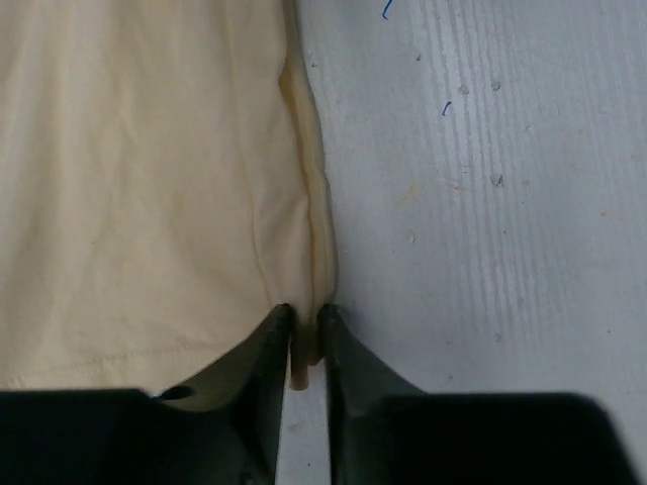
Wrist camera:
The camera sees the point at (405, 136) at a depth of 0.139 metres.
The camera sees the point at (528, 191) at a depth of 0.136 metres.
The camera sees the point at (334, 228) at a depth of 0.146 metres.
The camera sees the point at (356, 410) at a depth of 0.040 metres.
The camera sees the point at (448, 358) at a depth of 0.148 metres.
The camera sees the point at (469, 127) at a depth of 0.136 metres.
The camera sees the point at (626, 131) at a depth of 0.130 metres.
